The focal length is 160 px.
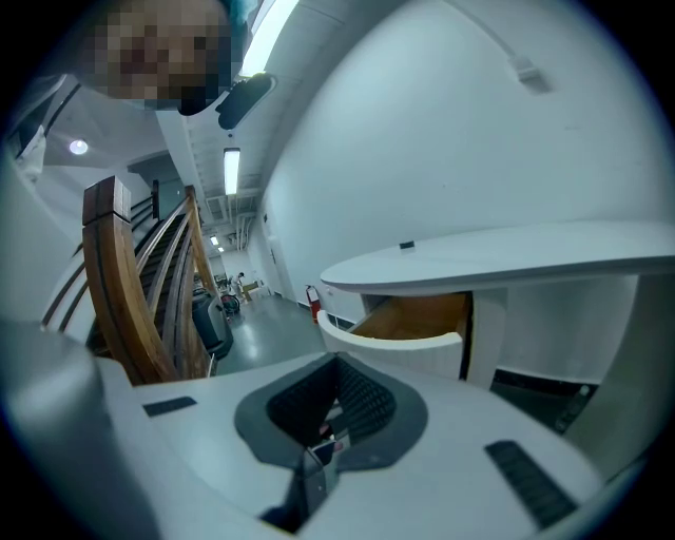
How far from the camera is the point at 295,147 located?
142.1 cm

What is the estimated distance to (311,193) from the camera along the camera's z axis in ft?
4.71

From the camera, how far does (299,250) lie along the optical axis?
2.04m

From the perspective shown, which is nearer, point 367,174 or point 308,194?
point 367,174

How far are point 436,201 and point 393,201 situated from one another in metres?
0.24

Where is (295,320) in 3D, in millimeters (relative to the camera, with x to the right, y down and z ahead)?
(-610, 692, 2167)

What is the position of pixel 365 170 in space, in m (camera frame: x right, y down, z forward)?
(0.166, -0.632, 0.894)

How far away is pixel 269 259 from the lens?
11.523 feet

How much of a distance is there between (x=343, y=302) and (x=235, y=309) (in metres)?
2.86

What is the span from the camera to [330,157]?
1.09 metres

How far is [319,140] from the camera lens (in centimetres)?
113.1

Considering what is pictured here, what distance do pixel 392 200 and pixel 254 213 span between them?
3736 mm

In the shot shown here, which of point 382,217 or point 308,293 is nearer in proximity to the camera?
point 382,217

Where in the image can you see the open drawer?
(406, 339)

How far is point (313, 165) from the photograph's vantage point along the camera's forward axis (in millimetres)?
1282

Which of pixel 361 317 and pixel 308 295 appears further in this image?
pixel 308 295

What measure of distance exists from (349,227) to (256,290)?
405.3 cm

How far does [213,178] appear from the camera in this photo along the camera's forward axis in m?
2.11
